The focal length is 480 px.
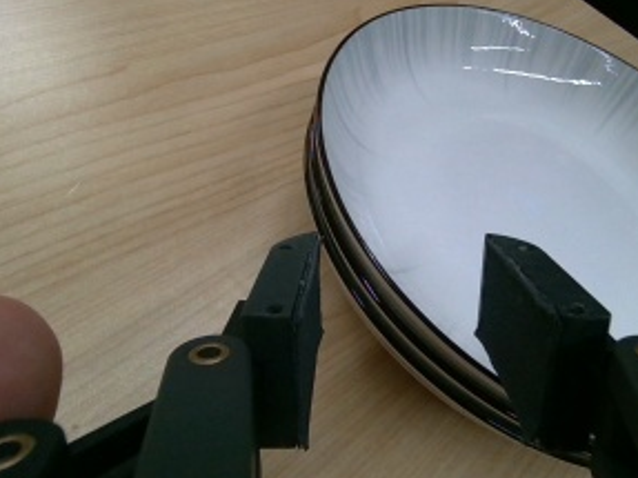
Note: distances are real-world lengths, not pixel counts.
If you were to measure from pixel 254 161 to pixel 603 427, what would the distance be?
152mm

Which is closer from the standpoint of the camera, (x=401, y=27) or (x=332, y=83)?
(x=332, y=83)

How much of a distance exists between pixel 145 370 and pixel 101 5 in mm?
172

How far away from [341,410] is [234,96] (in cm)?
13.7

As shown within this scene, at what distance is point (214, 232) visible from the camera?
168 millimetres

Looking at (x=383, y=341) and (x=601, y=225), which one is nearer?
(x=383, y=341)

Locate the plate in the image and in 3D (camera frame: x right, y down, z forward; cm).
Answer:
(576,170), at (11.2, -3.0, 20.0)

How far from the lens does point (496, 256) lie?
0.089m

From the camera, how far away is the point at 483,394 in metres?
0.097

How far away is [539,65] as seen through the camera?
208 millimetres

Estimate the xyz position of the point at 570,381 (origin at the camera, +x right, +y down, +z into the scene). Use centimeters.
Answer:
(3.8, 2.1, 6.9)

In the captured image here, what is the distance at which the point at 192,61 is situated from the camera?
216 millimetres

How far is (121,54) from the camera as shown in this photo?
0.209 m

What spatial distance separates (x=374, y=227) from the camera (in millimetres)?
152

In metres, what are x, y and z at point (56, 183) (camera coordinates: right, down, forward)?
(-0.086, -0.018, 0.166)

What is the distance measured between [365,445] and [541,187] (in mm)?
124

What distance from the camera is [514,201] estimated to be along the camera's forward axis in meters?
0.183

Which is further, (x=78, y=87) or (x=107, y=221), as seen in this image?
(x=78, y=87)
